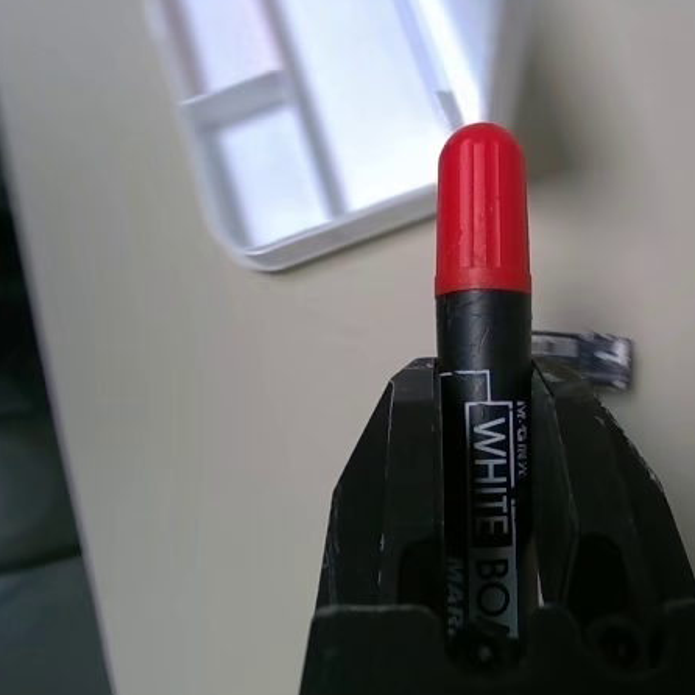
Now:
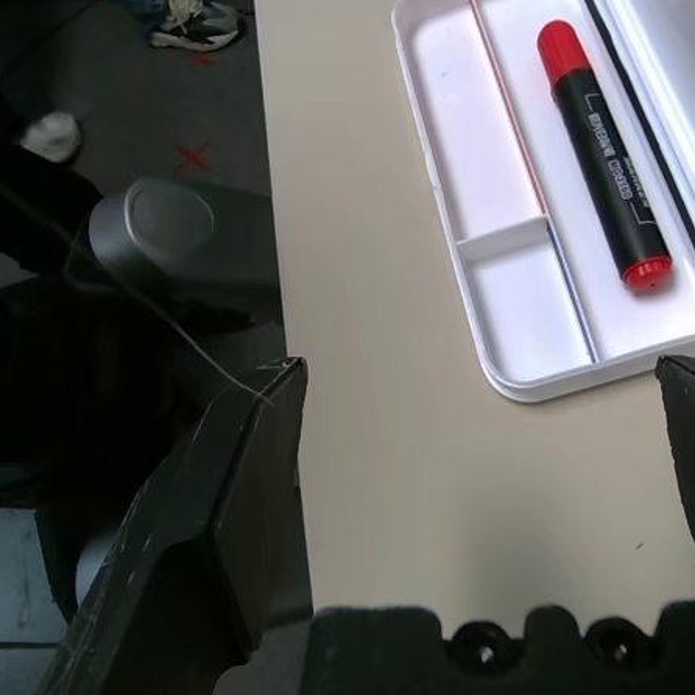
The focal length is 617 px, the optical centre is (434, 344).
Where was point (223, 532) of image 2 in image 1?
on the gripper
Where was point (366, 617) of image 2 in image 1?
on the gripper
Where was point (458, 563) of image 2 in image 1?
[207, 436]
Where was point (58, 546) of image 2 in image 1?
out of view
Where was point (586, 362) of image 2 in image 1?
[323, 219]
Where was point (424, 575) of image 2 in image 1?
[173, 452]
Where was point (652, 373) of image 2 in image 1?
[394, 230]
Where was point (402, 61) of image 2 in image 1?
out of view
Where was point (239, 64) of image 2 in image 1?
out of view
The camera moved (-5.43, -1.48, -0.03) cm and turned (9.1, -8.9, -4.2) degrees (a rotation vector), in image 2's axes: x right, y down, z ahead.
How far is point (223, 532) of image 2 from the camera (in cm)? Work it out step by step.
Same point in image 1: it moves with the camera, so can't triangulate
Depth by eye ~ 7.7 cm
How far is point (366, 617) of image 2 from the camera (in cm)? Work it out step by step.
Same point in image 1: it moves with the camera, so can't triangulate
Depth by eye ~ 6.2 cm
